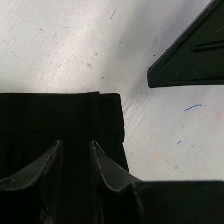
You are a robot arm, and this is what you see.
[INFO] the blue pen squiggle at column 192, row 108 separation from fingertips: 15.6 cm
